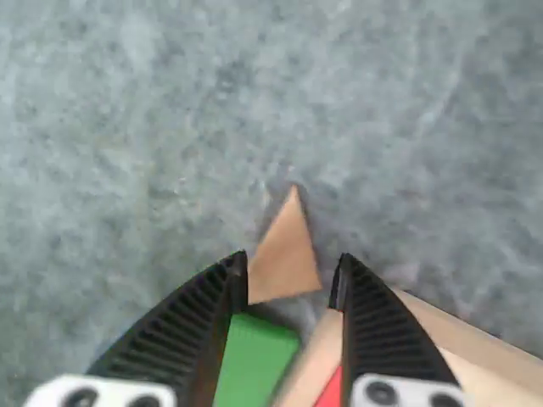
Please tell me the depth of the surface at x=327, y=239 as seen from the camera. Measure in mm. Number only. 135
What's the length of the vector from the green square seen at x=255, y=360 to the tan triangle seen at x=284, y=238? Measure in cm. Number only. 4.5
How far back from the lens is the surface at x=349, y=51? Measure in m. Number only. 0.122
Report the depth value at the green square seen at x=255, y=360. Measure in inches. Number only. 5.4
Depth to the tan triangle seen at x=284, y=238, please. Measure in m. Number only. 0.133
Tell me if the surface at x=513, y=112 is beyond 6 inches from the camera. No.
